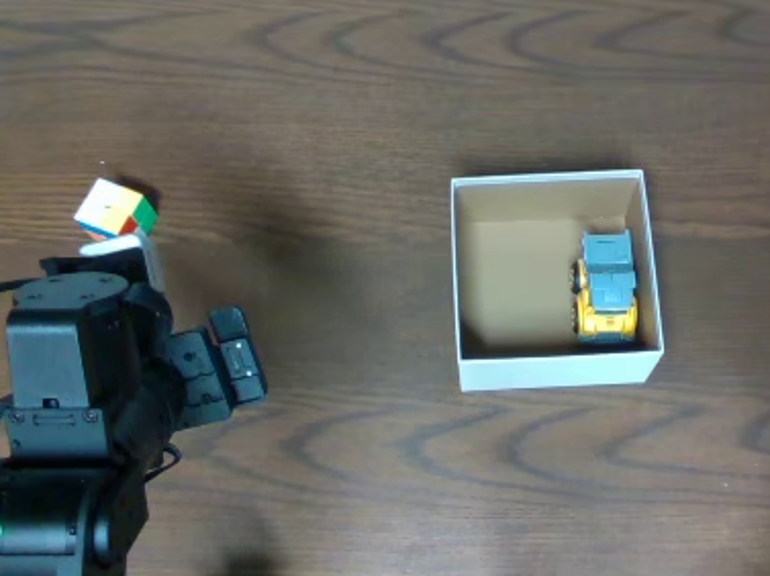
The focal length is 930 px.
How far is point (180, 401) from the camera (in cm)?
58.6
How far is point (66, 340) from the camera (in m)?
0.452
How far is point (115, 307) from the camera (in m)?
0.480
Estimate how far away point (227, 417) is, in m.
0.605
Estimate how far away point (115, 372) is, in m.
0.487
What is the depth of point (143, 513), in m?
0.482
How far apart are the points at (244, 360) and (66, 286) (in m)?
0.147
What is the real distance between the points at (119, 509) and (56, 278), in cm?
13.6
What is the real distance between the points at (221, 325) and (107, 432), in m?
0.152
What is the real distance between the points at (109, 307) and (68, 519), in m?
0.109
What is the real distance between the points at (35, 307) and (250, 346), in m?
0.169
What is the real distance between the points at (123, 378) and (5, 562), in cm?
10.8
